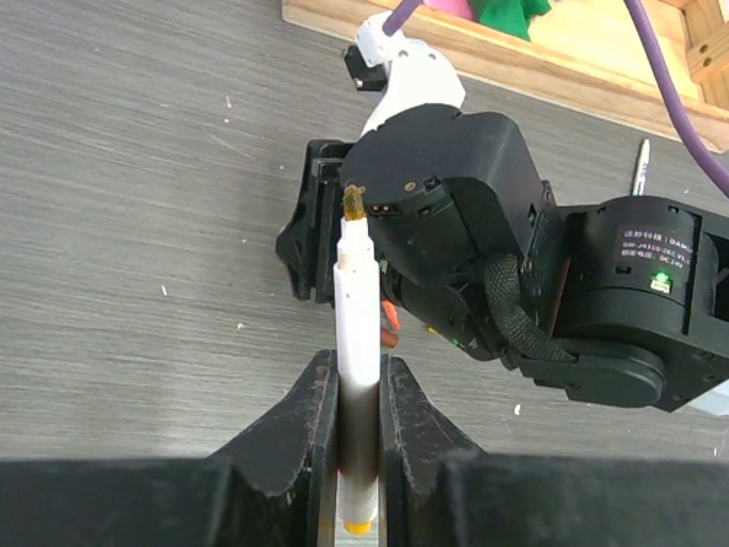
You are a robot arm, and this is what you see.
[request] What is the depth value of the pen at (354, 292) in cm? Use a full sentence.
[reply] The distance from the camera to the pen at (354, 292) comes out to 11.3 cm.
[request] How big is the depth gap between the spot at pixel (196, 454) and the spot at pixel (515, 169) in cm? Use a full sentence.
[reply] The depth of the spot at pixel (196, 454) exceeds that of the spot at pixel (515, 169) by 14.4 cm.
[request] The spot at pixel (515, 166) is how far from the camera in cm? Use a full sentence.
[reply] The depth of the spot at pixel (515, 166) is 21.4 cm.
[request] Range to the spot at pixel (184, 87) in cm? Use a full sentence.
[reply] From the lens, the spot at pixel (184, 87) is about 44.6 cm away.
